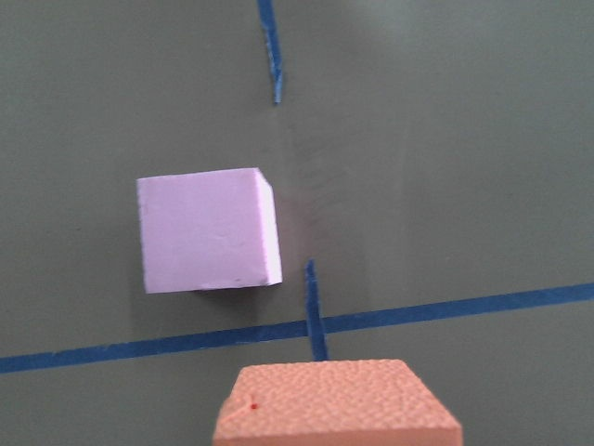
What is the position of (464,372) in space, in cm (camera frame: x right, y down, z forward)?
(10.0, 8.8, 25.7)

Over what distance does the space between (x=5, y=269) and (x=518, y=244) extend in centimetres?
32.7

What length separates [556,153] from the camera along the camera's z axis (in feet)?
0.882

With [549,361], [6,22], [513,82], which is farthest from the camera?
[6,22]

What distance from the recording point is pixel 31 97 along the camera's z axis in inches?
11.54

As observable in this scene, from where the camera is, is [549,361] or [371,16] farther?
[371,16]

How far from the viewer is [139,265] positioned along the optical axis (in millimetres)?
276

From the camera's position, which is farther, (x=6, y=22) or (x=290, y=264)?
(x=6, y=22)

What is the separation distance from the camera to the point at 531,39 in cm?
27.8

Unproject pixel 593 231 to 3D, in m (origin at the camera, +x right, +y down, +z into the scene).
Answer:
(0.181, 0.004, 0.262)

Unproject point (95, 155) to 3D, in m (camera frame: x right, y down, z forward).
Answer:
(-0.134, -0.046, 0.286)

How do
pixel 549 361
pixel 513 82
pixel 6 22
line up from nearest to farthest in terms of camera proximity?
1. pixel 549 361
2. pixel 513 82
3. pixel 6 22

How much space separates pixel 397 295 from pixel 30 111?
0.273 metres

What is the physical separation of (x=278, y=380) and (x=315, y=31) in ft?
0.817

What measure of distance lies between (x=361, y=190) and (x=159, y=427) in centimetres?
19.3

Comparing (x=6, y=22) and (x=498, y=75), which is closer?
(x=498, y=75)

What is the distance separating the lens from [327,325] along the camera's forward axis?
265mm

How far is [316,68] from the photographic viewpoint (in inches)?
11.20

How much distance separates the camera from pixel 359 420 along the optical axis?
0.084 meters

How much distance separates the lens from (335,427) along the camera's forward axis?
81 mm

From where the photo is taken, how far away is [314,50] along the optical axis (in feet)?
0.938

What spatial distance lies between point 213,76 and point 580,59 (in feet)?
0.780

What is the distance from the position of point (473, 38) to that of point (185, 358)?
0.904ft
